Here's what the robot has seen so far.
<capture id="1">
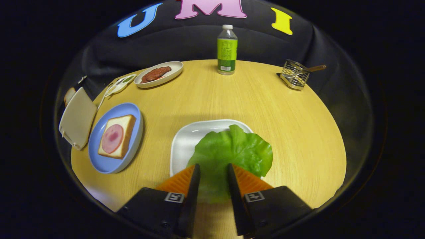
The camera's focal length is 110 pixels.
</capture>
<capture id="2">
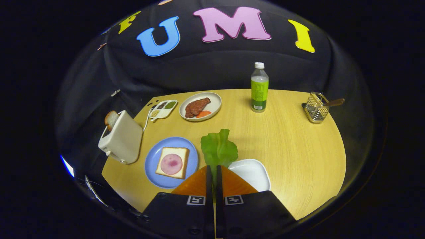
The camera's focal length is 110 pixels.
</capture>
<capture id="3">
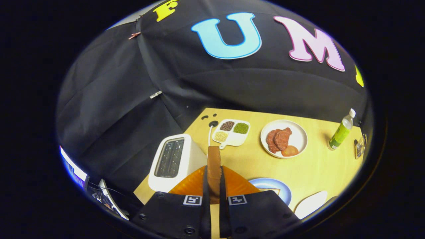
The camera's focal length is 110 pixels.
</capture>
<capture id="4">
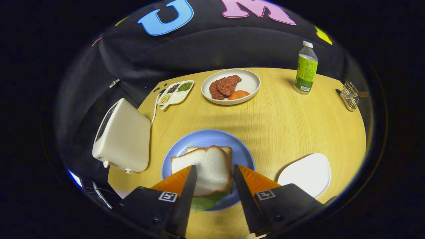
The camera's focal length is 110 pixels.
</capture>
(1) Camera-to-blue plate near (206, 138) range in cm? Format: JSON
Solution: {"result_cm": 24.4}
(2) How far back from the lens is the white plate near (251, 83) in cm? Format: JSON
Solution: {"result_cm": 34.1}
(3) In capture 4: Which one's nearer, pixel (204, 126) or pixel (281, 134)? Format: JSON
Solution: {"result": "pixel (281, 134)"}
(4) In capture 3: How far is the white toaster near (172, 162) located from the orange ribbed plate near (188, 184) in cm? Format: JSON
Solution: {"result_cm": 18.3}
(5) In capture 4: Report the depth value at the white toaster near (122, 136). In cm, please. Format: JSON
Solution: {"result_cm": 19.2}
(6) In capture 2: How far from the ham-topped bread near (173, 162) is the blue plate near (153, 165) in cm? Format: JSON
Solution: {"result_cm": 9.6}
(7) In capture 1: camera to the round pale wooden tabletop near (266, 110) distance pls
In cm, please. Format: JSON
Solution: {"result_cm": 22.8}
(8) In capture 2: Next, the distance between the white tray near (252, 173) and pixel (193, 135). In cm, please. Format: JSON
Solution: {"result_cm": 24.9}
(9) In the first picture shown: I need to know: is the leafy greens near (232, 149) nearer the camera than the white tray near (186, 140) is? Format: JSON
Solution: {"result": true}
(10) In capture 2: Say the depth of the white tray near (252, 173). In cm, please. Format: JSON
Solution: {"result_cm": 24.0}
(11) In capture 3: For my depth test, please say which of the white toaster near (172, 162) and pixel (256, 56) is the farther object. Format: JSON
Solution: {"result": "pixel (256, 56)"}
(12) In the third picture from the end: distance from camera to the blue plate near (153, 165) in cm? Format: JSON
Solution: {"result_cm": 30.1}
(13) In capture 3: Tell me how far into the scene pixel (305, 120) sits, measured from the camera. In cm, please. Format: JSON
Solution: {"result_cm": 41.7}
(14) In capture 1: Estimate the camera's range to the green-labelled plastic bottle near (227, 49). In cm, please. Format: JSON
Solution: {"result_cm": 24.2}
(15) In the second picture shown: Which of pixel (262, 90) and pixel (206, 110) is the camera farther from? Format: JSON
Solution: {"result": "pixel (206, 110)"}
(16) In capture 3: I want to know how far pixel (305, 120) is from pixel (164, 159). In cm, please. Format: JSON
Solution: {"result_cm": 63.6}
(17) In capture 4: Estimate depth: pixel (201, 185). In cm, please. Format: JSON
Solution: {"result_cm": 13.2}
